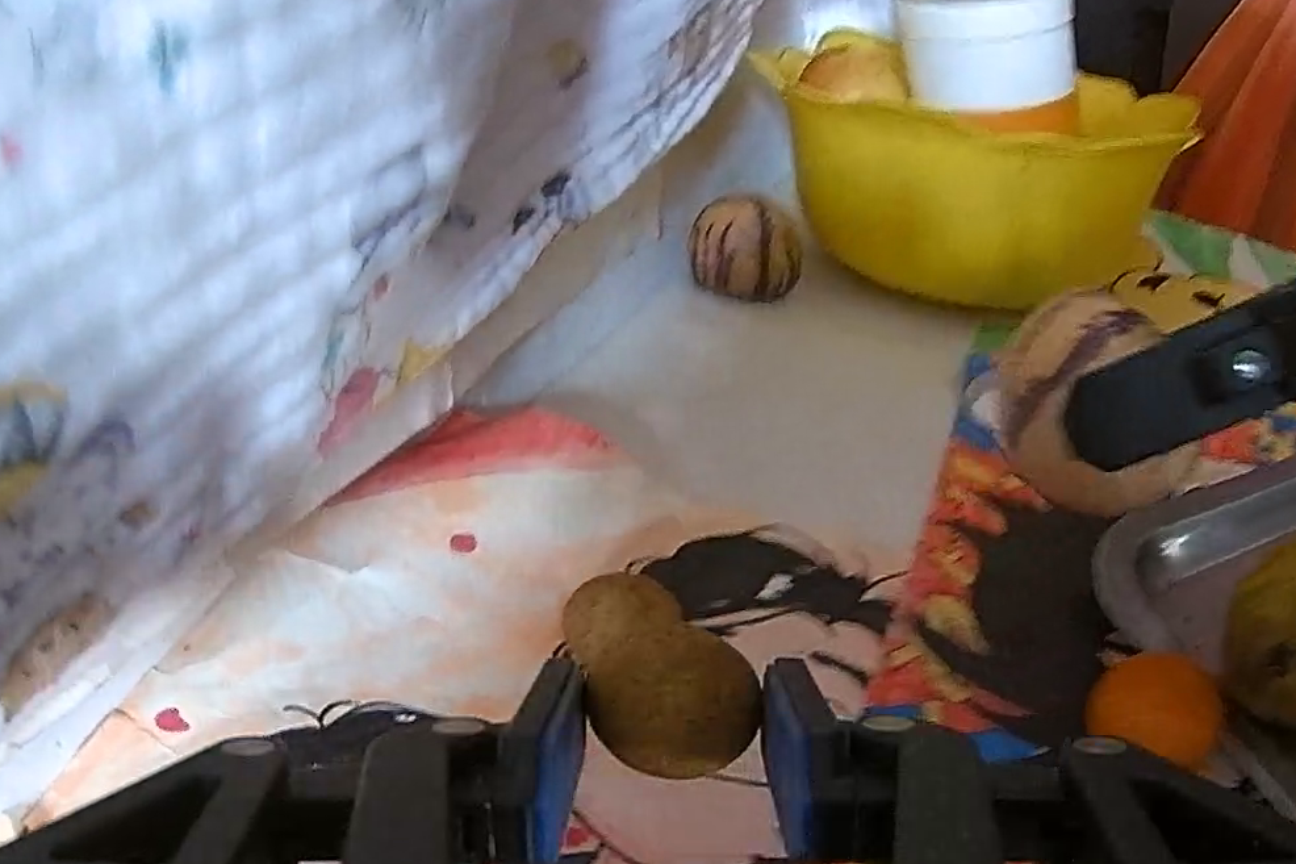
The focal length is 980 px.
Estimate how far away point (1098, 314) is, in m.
0.18
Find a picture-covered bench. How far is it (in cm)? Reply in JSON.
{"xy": [534, 537], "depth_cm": 27.4}
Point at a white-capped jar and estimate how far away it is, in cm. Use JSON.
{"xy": [987, 44], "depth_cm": 37.0}
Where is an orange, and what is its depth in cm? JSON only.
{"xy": [1154, 708], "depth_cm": 20.4}
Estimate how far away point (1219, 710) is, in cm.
20.6
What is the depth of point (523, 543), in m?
0.27
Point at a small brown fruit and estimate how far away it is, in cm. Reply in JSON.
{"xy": [674, 704], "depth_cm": 14.6}
